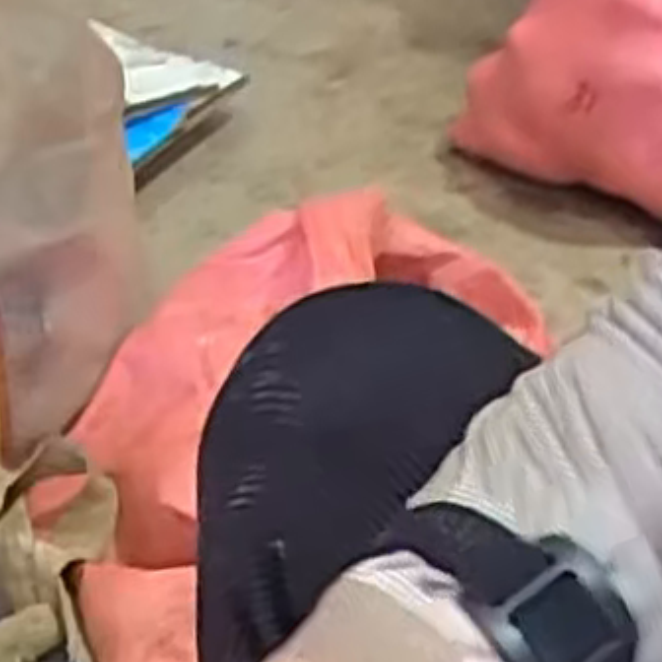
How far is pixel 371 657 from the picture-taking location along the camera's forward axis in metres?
0.31

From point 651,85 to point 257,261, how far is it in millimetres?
658

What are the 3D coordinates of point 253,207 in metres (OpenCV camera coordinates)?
(-0.082, -0.130, 1.406)

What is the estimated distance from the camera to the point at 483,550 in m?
0.34

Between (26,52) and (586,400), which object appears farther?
(26,52)

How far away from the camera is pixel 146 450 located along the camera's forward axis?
73.1 centimetres

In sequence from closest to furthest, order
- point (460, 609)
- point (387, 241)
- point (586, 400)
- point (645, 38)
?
point (460, 609), point (586, 400), point (387, 241), point (645, 38)

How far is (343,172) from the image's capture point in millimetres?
1462

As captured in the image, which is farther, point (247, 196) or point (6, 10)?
point (247, 196)

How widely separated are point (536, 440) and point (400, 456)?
2.67 inches

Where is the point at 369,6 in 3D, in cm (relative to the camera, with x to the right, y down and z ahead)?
(5.3, -44.6, 181.7)

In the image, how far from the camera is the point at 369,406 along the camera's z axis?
41.9 cm

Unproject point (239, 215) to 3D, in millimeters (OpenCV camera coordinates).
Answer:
(-96, -121, 1399)

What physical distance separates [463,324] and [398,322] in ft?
0.07

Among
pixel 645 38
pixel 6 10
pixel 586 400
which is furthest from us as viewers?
pixel 645 38

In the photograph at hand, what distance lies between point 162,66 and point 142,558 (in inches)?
32.55

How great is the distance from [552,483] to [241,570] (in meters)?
0.12

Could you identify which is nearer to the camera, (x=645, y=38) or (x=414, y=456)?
(x=414, y=456)

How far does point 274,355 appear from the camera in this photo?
433 mm

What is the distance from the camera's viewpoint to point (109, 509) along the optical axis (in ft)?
2.40

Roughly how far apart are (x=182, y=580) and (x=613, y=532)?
38.0 centimetres

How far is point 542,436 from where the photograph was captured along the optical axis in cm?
35.8

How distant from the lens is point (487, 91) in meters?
1.35
